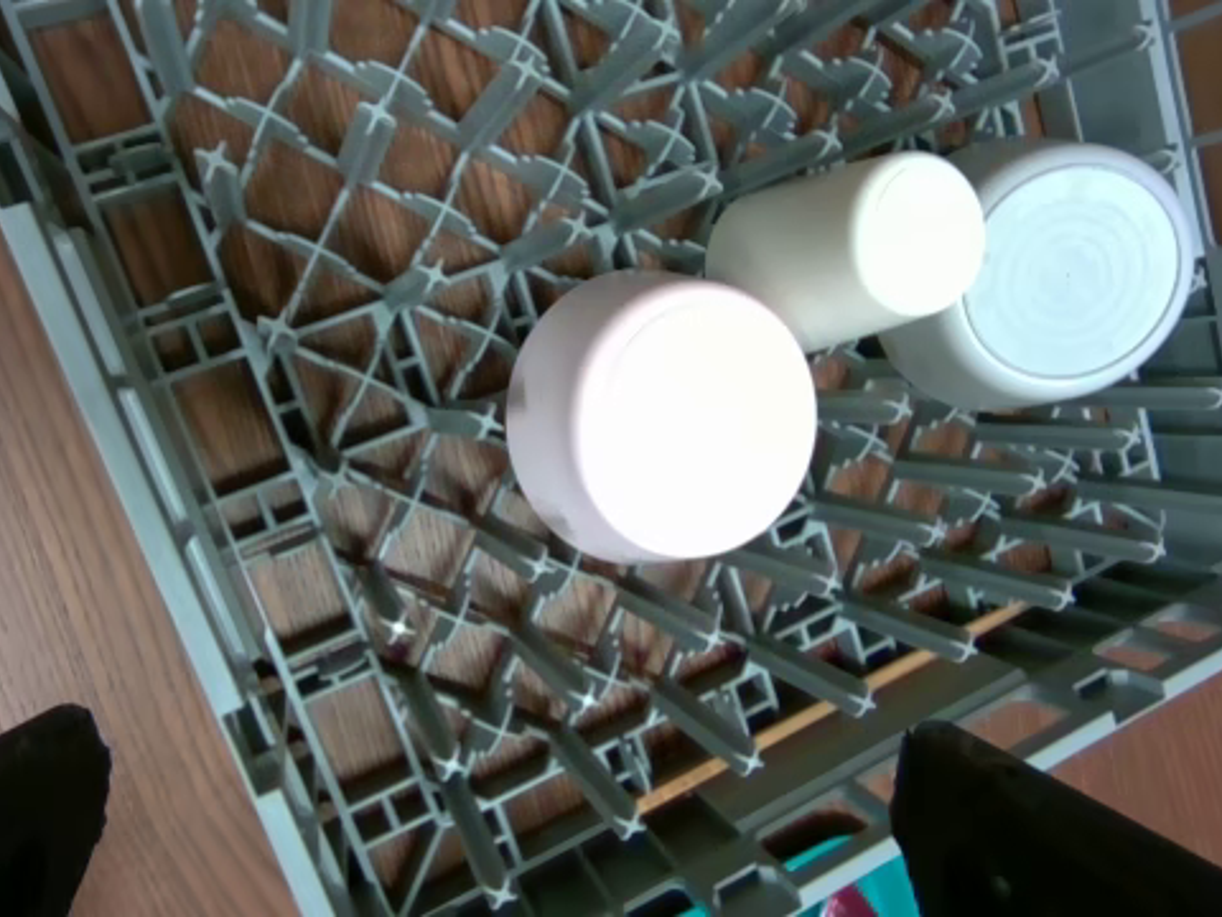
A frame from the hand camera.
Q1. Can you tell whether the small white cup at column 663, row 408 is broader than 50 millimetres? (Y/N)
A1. Y

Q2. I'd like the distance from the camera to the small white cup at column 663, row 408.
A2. 0.290 metres

